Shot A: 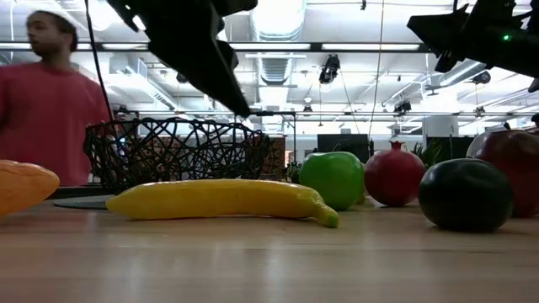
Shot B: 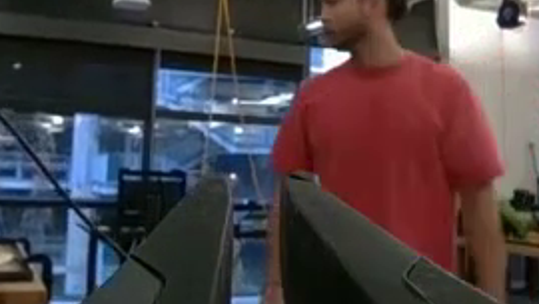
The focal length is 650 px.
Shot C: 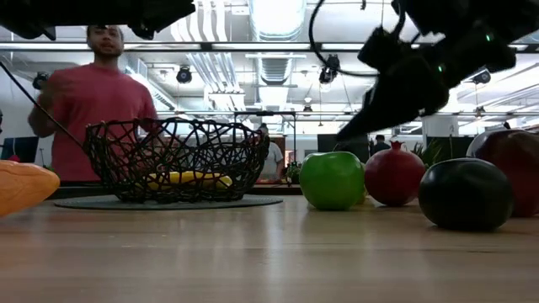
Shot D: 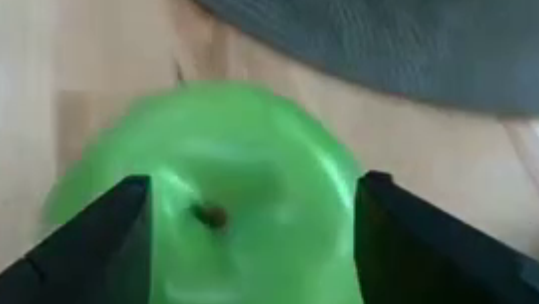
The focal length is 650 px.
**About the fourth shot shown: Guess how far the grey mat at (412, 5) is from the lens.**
27 centimeters.

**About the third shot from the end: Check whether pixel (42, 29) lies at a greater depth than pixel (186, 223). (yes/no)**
Yes.

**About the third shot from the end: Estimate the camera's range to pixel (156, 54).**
465 centimeters.

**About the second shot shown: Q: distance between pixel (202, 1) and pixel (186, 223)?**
487 centimeters.

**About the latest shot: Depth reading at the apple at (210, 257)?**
13 centimeters.

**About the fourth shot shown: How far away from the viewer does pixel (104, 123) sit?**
21 centimeters.

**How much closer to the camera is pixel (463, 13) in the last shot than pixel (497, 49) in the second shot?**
489 centimeters.

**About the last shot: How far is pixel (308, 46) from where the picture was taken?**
25 centimeters.

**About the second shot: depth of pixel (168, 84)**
472 centimeters.

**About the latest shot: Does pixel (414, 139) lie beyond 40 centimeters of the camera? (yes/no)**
No.

